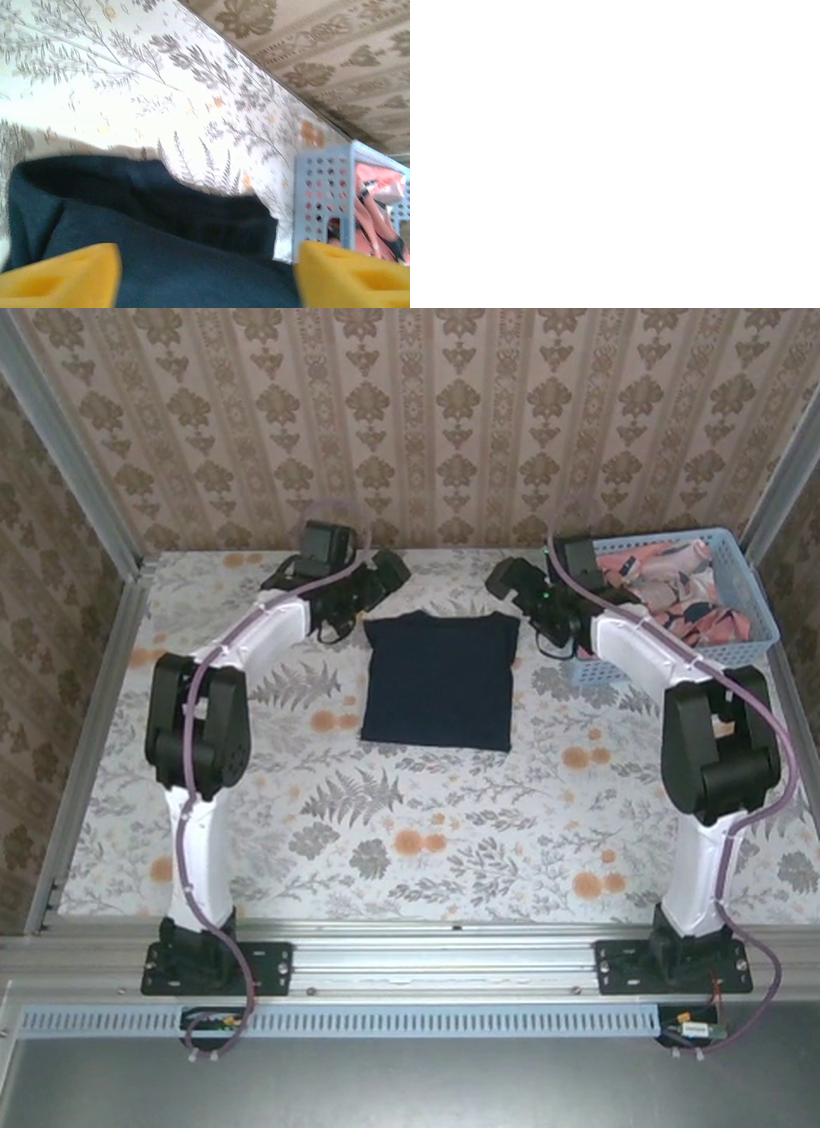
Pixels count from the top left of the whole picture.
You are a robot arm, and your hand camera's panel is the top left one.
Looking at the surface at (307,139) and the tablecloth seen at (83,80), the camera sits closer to the tablecloth seen at (83,80).
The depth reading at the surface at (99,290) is 3.2 inches.
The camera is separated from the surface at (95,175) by 7.6 inches.
